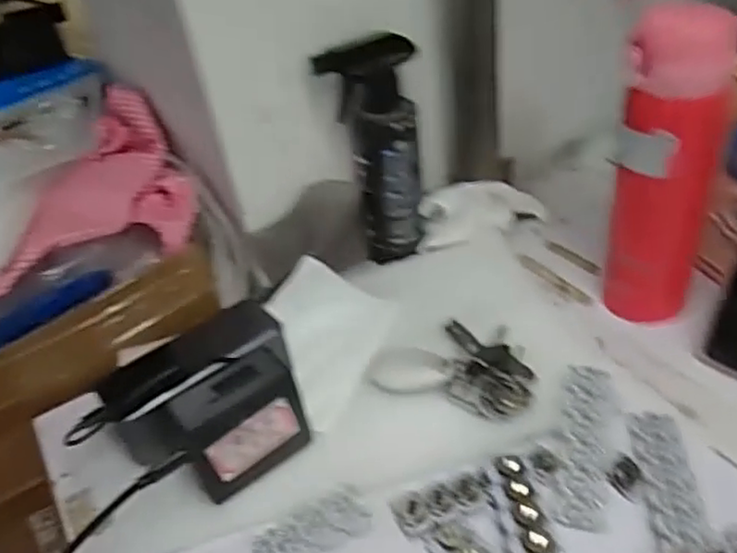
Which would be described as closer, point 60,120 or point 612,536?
point 612,536

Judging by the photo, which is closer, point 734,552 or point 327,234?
point 734,552

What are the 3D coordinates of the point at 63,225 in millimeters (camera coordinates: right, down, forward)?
(-259, -43, 565)

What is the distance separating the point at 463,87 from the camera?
56.3 centimetres

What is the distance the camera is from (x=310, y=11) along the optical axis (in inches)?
19.96

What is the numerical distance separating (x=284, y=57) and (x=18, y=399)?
337mm

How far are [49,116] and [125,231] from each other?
27.1 cm

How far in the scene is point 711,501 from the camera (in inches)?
15.51

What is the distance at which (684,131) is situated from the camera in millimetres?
431

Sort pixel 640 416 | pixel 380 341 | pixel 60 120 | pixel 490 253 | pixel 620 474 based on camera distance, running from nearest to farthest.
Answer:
pixel 620 474 → pixel 640 416 → pixel 380 341 → pixel 490 253 → pixel 60 120

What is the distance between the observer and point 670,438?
0.431 metres

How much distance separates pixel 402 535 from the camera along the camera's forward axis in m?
0.401

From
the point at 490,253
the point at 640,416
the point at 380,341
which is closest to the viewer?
the point at 640,416

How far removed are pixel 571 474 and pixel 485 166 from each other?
0.988 feet

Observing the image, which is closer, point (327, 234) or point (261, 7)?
point (261, 7)

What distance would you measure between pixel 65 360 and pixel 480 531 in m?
0.355

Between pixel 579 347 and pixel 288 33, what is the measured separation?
1.066 ft

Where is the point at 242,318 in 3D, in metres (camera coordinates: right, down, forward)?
(-0.094, 0.031, 0.497)

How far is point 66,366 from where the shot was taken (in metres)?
0.542

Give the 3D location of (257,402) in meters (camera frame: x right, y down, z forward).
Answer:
(-0.069, 0.078, 0.413)

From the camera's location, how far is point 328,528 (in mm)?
409

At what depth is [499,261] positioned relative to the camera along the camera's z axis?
590 mm

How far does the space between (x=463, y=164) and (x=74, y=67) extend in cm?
82.0
